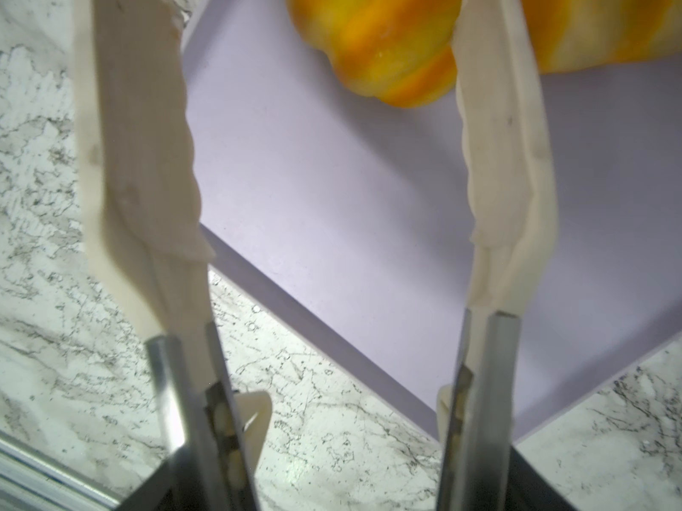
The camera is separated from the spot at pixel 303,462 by 22.2cm.
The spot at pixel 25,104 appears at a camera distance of 14.4cm.
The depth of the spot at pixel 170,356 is 6.2cm.
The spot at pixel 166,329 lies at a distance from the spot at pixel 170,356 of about 0.5cm.
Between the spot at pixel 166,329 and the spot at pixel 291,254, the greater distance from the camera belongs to the spot at pixel 291,254.
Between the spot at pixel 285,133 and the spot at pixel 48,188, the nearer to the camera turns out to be the spot at pixel 285,133.
